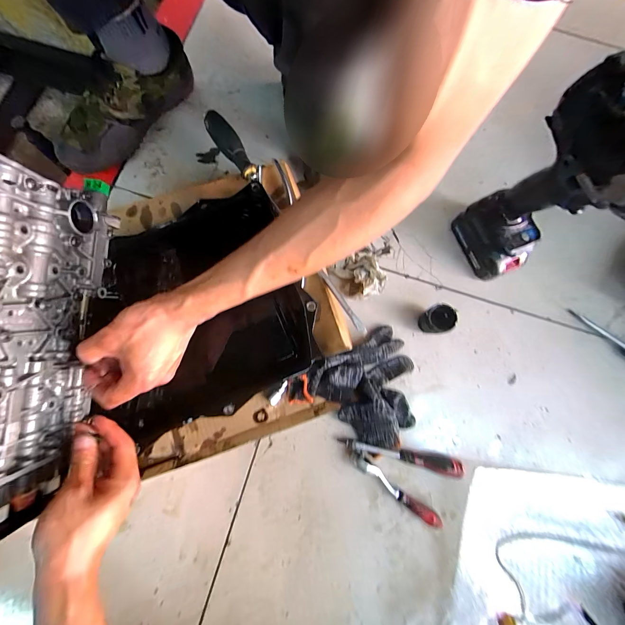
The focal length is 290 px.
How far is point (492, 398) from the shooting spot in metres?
0.408

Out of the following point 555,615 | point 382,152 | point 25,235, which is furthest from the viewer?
point 555,615

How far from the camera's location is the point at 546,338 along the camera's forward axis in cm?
41.7

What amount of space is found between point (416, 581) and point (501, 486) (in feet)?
0.528

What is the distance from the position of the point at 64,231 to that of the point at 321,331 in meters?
0.312

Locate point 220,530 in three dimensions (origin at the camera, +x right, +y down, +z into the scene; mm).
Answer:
(-119, 283, 383)

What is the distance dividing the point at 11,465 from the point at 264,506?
270mm

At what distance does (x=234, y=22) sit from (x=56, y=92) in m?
0.666

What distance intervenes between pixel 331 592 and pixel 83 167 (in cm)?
66.9

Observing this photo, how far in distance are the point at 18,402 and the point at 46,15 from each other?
959mm

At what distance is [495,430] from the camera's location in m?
0.399

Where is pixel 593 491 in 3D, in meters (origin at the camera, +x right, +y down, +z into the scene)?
(0.361, 0.229, 0.378)

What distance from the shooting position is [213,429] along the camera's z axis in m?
0.402

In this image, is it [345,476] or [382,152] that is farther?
[345,476]

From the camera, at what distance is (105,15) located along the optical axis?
354 millimetres

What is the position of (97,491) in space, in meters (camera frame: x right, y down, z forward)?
(-0.204, 0.170, 0.279)

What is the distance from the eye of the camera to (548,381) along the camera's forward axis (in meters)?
0.405

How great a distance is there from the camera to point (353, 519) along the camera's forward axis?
388 millimetres

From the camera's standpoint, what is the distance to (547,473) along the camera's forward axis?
0.381 metres

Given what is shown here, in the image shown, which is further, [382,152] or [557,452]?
[557,452]

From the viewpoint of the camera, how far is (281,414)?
1.344 feet

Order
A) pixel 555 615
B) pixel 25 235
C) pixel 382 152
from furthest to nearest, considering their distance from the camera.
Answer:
pixel 555 615 → pixel 25 235 → pixel 382 152

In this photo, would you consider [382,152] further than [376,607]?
No
